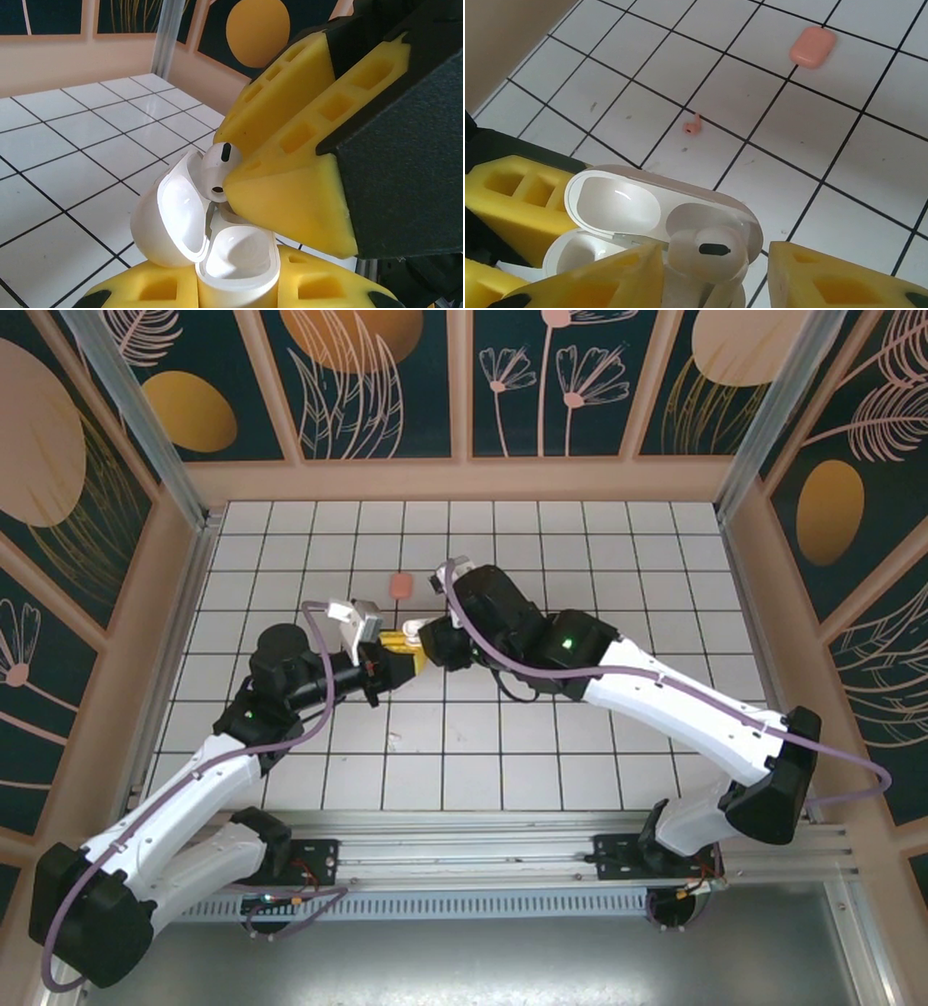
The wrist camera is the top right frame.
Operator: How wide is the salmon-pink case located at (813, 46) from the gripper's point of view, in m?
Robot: 0.045 meters
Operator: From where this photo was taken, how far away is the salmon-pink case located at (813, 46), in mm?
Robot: 422 millimeters
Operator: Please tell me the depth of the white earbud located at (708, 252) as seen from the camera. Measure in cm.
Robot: 9.3 centimeters
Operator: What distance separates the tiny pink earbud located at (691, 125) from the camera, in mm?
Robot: 425 millimeters
